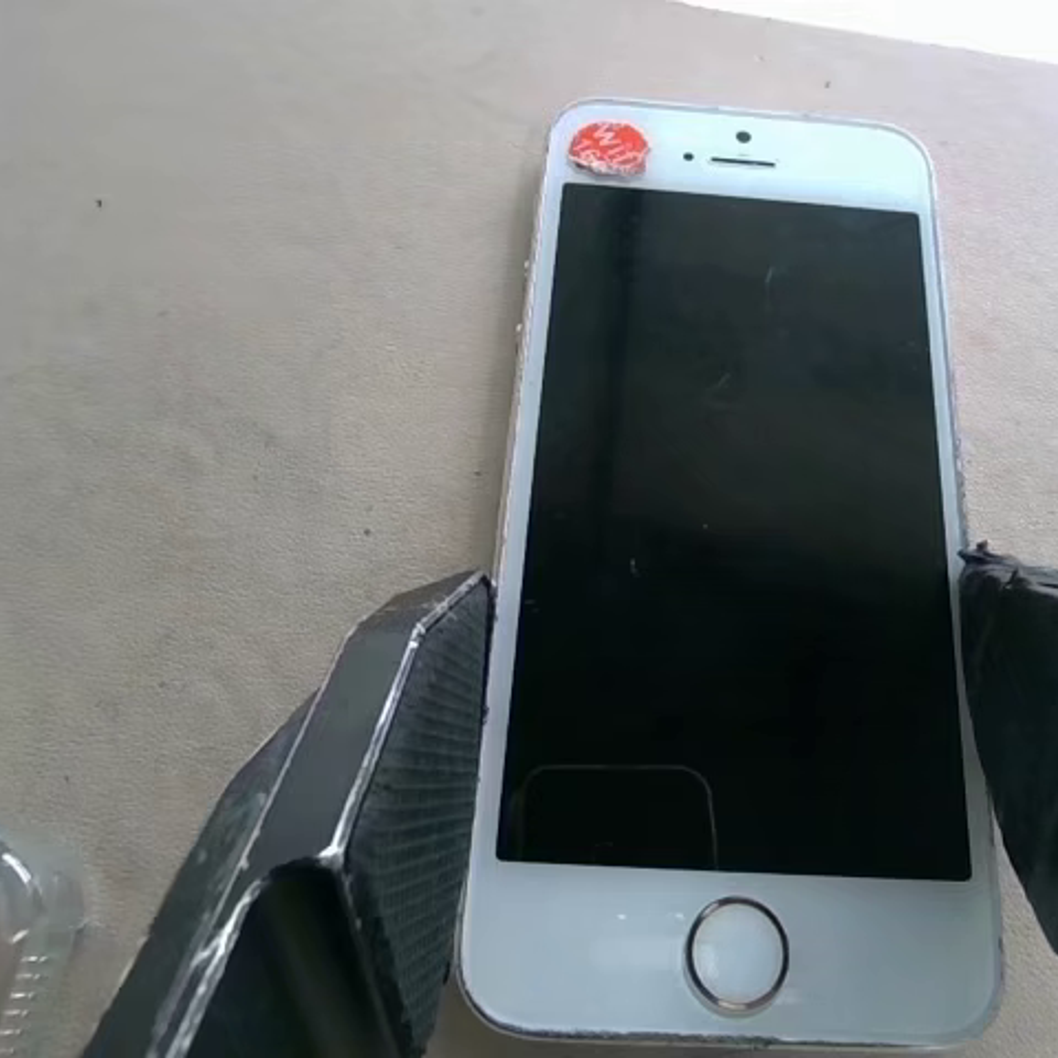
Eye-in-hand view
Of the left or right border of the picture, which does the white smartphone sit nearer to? right
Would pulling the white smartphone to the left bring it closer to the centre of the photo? yes
